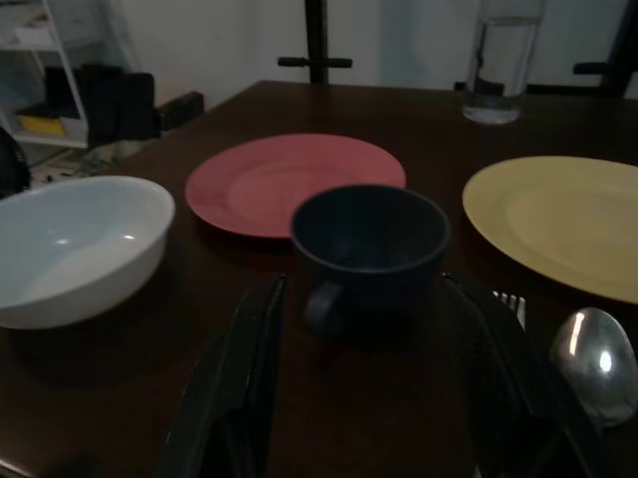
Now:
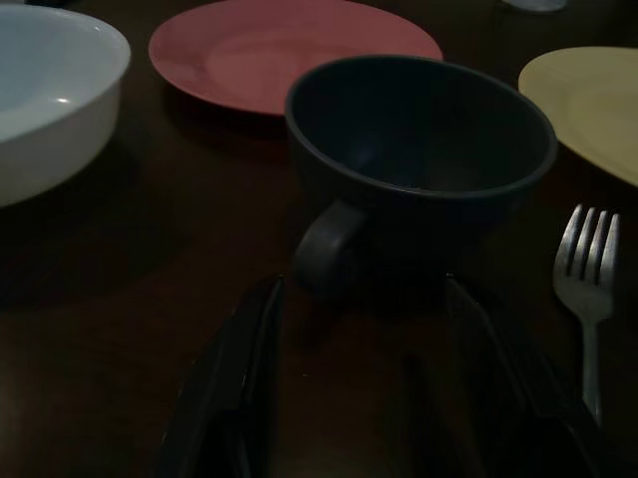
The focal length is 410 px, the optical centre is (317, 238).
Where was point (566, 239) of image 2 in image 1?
hidden
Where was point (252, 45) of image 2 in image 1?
[263, 179]
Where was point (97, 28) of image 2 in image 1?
[152, 192]
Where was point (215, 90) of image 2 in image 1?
[234, 221]
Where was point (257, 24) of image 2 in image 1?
[267, 162]
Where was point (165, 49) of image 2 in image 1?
[198, 192]
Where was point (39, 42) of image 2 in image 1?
[114, 204]
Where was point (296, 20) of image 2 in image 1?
[296, 155]
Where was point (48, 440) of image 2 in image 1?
out of view
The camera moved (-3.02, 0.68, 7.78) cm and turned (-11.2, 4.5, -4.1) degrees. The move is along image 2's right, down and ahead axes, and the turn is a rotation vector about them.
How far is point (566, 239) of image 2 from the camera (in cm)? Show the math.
Match in image 1: hidden, so can't triangulate
Depth by eye ≈ 19.9 cm
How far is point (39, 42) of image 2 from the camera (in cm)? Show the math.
Match in image 1: (114, 204)
Lens distortion: small
Corrected for the turn = (114, 204) rotated by (11.2, -4.5, 4.1) degrees = (69, 100)
Shift in y = 100 - 42 = 58 px
Pixels from centre = 100 - 238 = -138 px
Depth = (focal length · move down - pixels from centre · move ahead) / shift = (410 · 0.68 - (-138) · 7.78) / 58 = (278.8 - (-1073.64)) / 58 = 1352.44 / 58 = 23.3 cm
